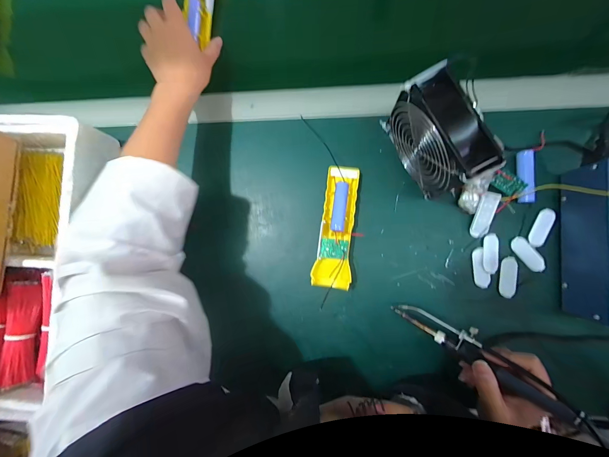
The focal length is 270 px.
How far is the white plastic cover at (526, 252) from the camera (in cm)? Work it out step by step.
Edges: (513, 239), (543, 271)
Real span ≈ 5.8 cm
Span in pixels = sqrt((543 - 513)^2 + (271 - 239)^2) = 44 px
Depth = focal length * real span / span in pixels = 270 * 5.8 / 44 = 35.6 cm
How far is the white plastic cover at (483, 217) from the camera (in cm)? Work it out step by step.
Edges: (493, 192), (475, 238)
Real span ≈ 6.6 cm
Span in pixels = sqrt((493 - 475)^2 + (238 - 192)^2) = 49 px
Depth = focal length * real span / span in pixels = 270 * 6.6 / 49 = 36.4 cm
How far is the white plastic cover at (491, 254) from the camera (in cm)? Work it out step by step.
Edges: (490, 233), (490, 274)
Real span ≈ 5.5 cm
Span in pixels = 274 - 233 = 41 px
Depth = focal length * real span / span in pixels = 270 * 5.5 / 41 = 36.2 cm
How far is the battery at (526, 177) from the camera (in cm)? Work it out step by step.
Edges: (525, 149), (526, 203)
Real span ≈ 7.2 cm
Span in pixels = sqrt((526 - 525)^2 + (203 - 149)^2) = 54 px
Depth = focal length * real span / span in pixels = 270 * 7.2 / 54 = 36.0 cm
